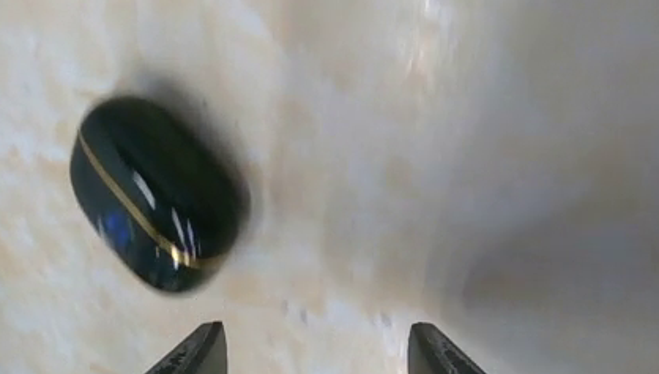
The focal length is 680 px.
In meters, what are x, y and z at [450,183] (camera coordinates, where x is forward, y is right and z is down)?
(0.139, 0.025, 0.000)

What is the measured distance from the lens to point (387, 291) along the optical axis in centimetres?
16.1

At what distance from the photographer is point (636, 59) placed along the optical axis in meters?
0.109

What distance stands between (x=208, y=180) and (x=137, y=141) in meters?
0.020

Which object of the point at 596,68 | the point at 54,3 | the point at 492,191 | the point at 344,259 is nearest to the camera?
the point at 596,68

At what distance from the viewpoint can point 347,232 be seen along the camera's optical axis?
162mm

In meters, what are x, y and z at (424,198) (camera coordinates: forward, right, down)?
(0.144, 0.020, 0.003)

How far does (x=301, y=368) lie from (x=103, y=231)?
0.221 ft

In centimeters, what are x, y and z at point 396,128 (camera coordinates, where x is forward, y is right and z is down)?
(14.2, 1.4, -1.2)

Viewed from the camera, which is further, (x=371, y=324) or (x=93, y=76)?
(x=93, y=76)

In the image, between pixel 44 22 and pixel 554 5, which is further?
pixel 44 22

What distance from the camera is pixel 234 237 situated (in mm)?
175

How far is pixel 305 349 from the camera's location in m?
0.188

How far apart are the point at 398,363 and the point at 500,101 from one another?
0.243ft

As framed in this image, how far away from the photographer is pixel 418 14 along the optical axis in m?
0.130

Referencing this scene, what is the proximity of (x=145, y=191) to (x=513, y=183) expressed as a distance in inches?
3.47

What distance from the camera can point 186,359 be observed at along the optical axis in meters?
0.114

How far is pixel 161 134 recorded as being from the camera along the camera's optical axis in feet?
0.560

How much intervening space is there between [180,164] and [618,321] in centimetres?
10.5

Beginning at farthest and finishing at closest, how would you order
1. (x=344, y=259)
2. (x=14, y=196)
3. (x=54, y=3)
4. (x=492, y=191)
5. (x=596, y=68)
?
(x=14, y=196) → (x=54, y=3) → (x=344, y=259) → (x=492, y=191) → (x=596, y=68)

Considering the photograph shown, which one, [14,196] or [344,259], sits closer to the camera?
[344,259]

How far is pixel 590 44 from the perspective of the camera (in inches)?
4.43

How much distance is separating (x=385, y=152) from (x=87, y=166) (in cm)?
8.1
